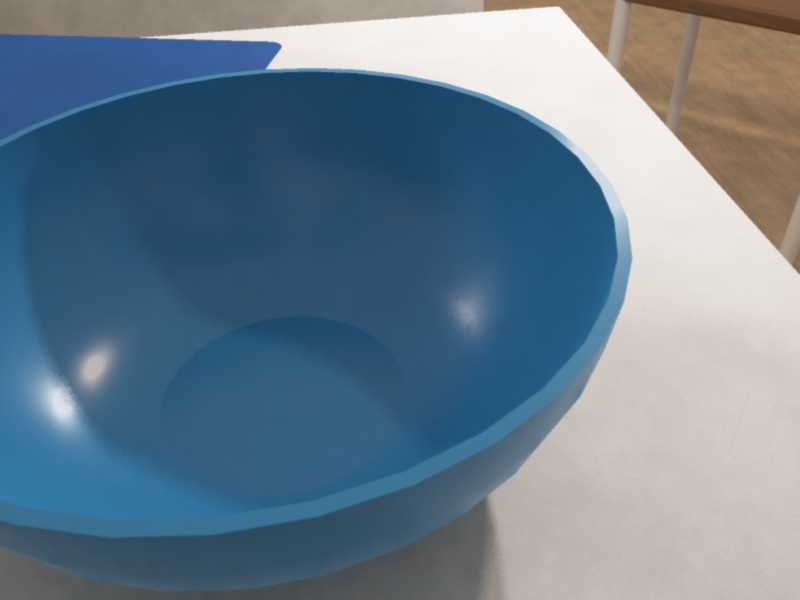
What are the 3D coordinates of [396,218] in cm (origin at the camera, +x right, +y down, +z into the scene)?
(-0.1, -2.7, 24.8)

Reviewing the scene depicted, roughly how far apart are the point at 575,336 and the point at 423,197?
0.284ft

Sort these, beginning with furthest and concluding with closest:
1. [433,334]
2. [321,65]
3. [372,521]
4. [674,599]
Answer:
[321,65] > [433,334] > [674,599] > [372,521]

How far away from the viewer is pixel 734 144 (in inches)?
69.30

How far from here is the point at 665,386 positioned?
0.219 metres

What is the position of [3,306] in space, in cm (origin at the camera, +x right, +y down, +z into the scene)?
(-10.8, 0.2, 20.4)

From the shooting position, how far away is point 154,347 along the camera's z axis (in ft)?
0.753

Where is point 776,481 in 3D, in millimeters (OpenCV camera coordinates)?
(97, 47, 192)

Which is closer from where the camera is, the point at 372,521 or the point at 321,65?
the point at 372,521

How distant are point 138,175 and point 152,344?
0.055 metres

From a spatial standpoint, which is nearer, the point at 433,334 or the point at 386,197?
the point at 433,334

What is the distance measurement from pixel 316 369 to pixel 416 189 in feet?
0.223

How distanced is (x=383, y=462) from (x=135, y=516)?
6.2cm

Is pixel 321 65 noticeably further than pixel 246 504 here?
Yes

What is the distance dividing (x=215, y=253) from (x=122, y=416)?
0.066 metres

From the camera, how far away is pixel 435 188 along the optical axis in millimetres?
241

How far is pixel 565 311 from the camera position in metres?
0.189

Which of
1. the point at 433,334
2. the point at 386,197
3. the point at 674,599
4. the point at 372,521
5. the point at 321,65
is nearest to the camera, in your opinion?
the point at 372,521

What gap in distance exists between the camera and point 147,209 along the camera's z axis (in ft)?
0.793

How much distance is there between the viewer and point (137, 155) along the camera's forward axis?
0.238 m

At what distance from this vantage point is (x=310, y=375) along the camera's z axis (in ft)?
0.726

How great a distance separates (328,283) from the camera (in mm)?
250

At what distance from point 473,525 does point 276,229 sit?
0.401ft
